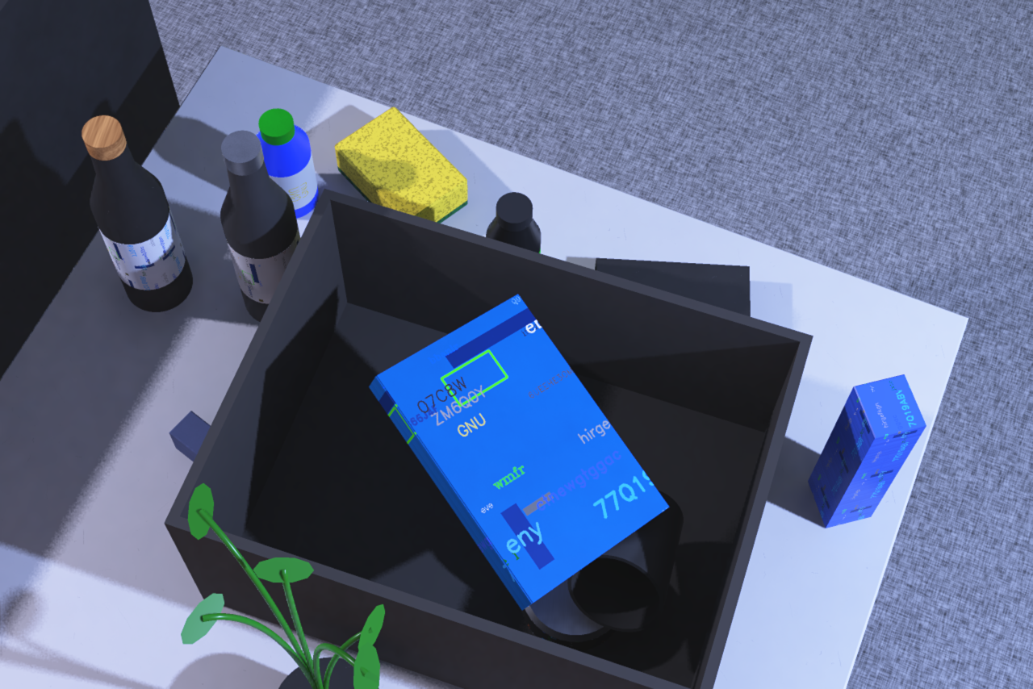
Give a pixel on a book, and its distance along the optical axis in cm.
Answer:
[518, 449], 112.1 cm

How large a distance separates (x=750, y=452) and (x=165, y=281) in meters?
0.522

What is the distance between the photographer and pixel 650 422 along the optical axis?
4.302ft

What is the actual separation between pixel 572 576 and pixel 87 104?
0.680 metres

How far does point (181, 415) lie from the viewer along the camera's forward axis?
131.0 centimetres

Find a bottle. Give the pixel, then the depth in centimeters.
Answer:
(256, 222), 121.5 centimeters

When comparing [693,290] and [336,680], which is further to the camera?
[693,290]

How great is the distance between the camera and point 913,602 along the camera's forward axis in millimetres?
2147

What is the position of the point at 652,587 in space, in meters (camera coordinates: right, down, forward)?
(0.106, 0.189, 1.188)

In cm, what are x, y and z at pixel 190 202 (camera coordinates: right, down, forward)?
(-30.1, -13.0, 141.0)

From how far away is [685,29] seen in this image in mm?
2613

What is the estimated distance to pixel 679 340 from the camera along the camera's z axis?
4.007 feet

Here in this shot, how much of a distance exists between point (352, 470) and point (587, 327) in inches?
9.12

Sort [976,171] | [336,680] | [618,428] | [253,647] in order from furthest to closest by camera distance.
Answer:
1. [976,171]
2. [618,428]
3. [253,647]
4. [336,680]

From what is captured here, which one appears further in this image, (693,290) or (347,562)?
(693,290)

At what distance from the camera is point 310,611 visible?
1157 mm

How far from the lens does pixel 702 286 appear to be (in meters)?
1.348

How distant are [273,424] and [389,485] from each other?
0.110 m

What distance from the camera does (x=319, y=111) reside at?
1.460 meters
